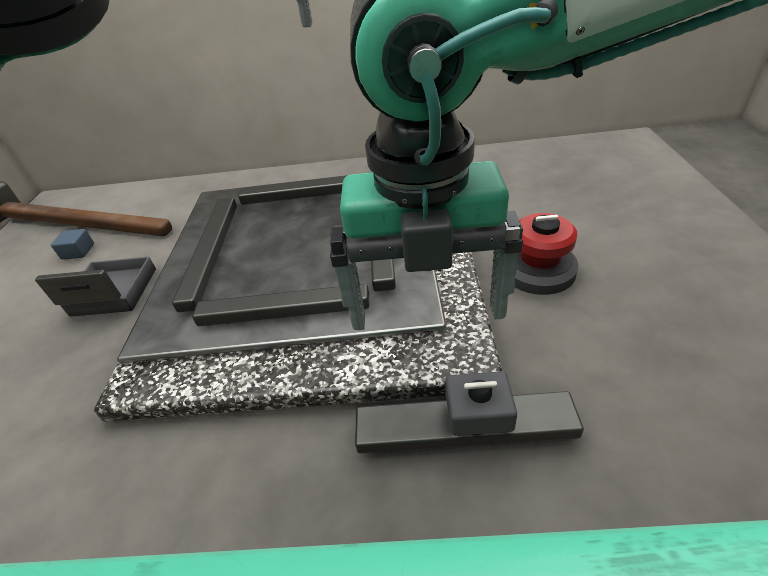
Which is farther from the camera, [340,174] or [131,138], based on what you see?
[131,138]

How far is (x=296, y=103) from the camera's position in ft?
8.095

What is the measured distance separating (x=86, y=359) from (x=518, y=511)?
1.844ft

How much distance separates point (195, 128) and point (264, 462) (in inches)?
99.59

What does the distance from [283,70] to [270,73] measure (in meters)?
0.071

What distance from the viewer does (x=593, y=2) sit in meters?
0.211

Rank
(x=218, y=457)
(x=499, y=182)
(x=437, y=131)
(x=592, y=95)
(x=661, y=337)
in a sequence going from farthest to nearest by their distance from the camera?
(x=592, y=95), (x=661, y=337), (x=218, y=457), (x=499, y=182), (x=437, y=131)

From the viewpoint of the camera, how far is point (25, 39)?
24.6 cm

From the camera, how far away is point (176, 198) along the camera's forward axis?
909 mm

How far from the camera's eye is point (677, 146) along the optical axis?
7.900ft

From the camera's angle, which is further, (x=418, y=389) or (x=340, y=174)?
(x=340, y=174)

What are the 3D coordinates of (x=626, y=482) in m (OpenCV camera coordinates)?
(0.222, 0.178, 0.413)

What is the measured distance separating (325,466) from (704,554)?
1.489 feet

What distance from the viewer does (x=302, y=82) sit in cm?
239.5

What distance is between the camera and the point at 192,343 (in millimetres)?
549

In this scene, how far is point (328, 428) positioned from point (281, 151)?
7.958 feet

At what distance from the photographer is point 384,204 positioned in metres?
0.295

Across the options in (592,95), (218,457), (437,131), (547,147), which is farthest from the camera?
(592,95)

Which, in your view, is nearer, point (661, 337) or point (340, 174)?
point (661, 337)

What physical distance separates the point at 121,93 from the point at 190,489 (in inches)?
103.16

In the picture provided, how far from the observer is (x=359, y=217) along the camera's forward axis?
299 mm

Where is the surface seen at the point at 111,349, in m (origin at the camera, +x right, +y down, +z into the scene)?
(-0.368, 0.083, 0.610)

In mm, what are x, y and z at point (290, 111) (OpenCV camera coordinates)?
(-517, -975, 2496)
